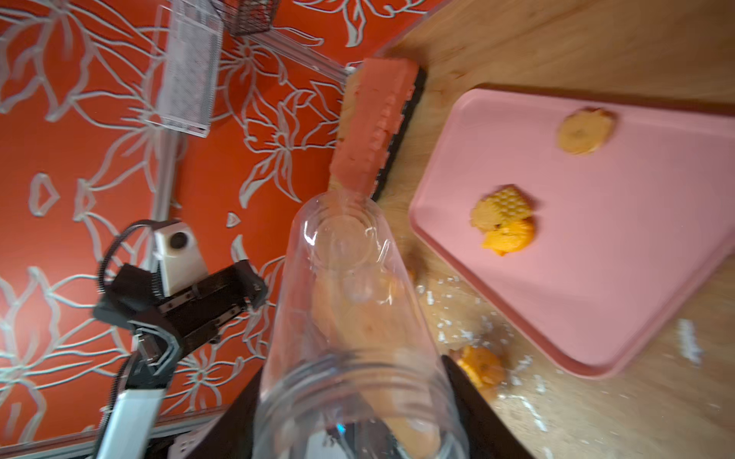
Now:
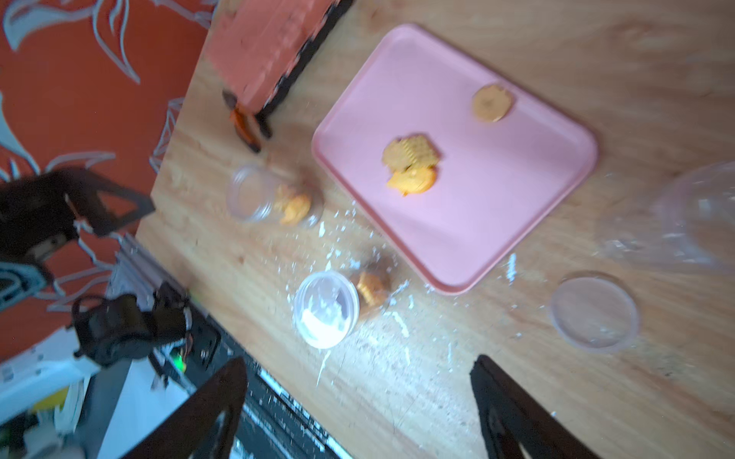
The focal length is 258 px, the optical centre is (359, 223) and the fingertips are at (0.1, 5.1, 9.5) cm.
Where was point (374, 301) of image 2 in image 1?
[483, 381]
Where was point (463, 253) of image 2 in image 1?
[598, 320]
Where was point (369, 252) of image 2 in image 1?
[479, 321]
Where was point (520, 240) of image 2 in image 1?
[687, 296]
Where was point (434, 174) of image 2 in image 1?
[533, 227]
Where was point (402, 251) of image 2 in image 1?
[512, 321]
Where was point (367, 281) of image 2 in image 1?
[472, 357]
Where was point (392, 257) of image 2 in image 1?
[505, 327]
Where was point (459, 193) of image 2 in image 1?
[573, 244]
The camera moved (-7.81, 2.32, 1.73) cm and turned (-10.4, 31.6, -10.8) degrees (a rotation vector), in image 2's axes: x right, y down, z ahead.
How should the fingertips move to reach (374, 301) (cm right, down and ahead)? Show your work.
In image 1: (483, 381)
Lens distortion: small
Without the rotation = (483, 381) rotated by (10.4, -31.6, 10.8) degrees = (306, 319)
Shift in x = 306 - 374 = -68 px
Pixels from centre = 306 - 359 = -53 px
Depth = (focal length * move right - pixels from centre * move ahead) / shift = (258 * (-7.81) - (-53) * 1.73) / (-68) = (-2014.98 - (-91.69)) / (-68) = -1923.29 / (-68) = 28.3 cm
Right of the camera ≈ 1.6 cm
Down from the camera ≈ 7.9 cm
Offset = (right, down, depth) - fingertips = (1.6, 7.9, 28.3) - (0.1, 5.1, 9.5) = (1.5, 2.8, 18.8) cm
Would the fingertips close on that exact spot? no
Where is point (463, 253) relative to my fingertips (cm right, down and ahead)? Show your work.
In image 1: (598, 320)
Lens distortion: small
Without the rotation = (598, 320) rotated by (10.4, -31.6, 10.8) degrees = (394, 272)
Shift in x = 394 - 463 = -69 px
Pixels from centre = 394 - 359 = 35 px
Depth = (focal length * move right - pixels from centre * move ahead) / shift = (258 * (-7.81) - 35 * 1.73) / (-69) = (-2014.98 - 60.55) / (-69) = -2075.53 / (-69) = 30.1 cm
Right of the camera ≈ 12.1 cm
Down from the camera ≈ 3.2 cm
Offset = (right, down, depth) - fingertips = (12.1, 3.2, 30.1) - (0.1, 5.1, 9.5) = (12.0, -1.9, 20.6) cm
Would the fingertips close on that exact spot? no
